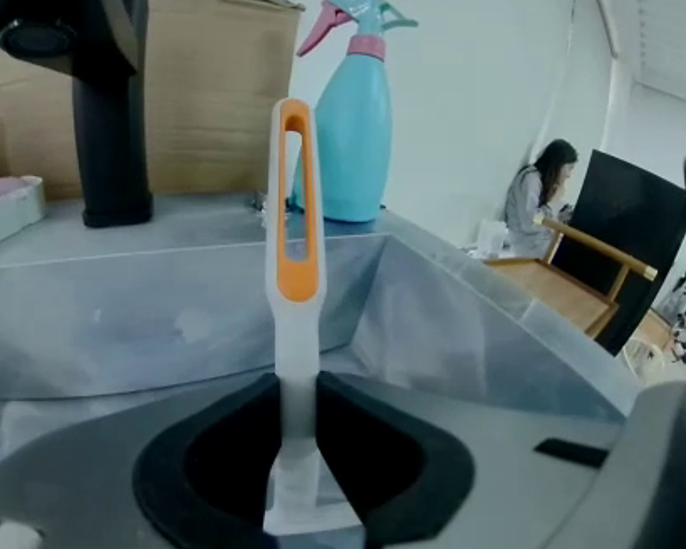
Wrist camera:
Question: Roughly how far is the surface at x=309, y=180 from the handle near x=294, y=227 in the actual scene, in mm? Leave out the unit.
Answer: 66

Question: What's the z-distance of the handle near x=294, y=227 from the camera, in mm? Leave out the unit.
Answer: 178

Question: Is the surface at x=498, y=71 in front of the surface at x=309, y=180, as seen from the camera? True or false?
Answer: false

